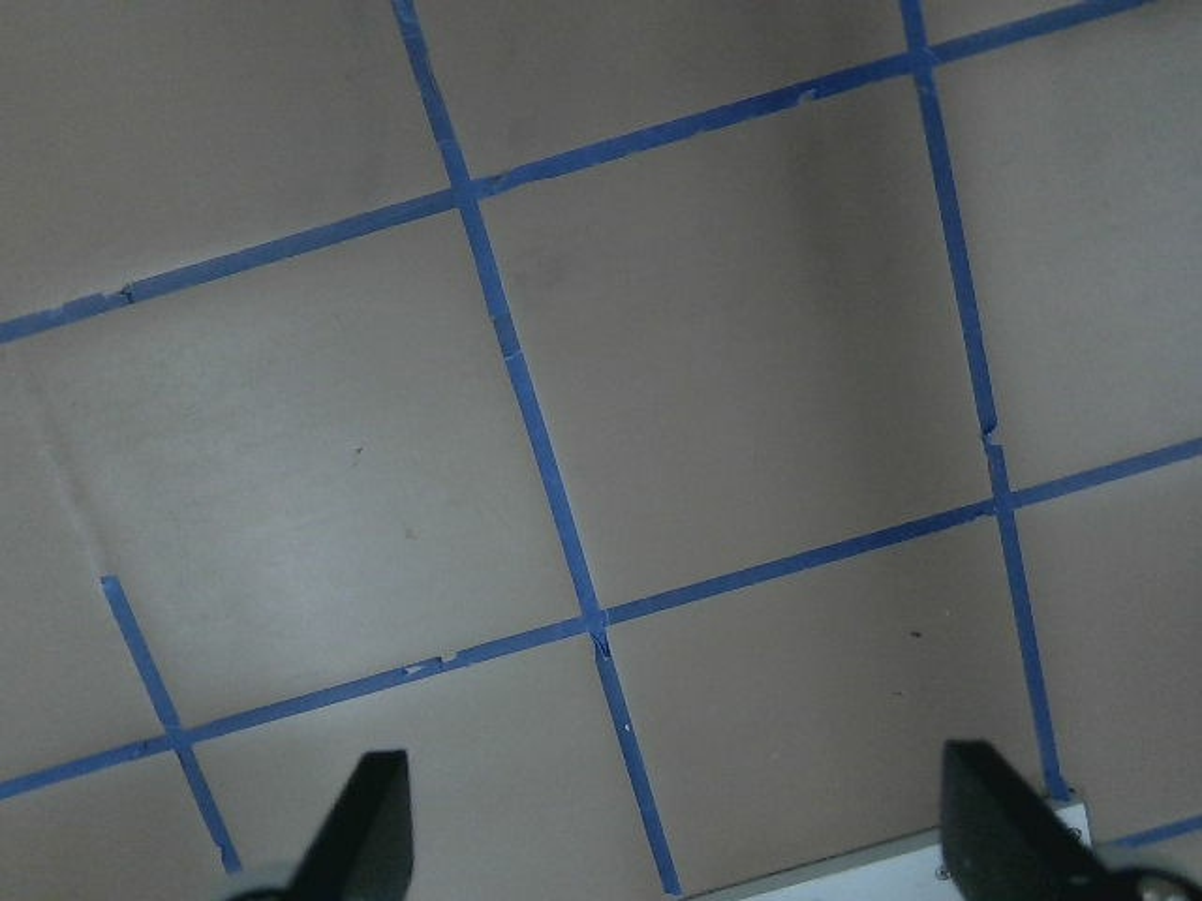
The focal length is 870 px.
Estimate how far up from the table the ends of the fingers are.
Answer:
313 mm
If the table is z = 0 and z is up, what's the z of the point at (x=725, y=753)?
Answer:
0 mm
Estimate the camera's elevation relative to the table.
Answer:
455 mm
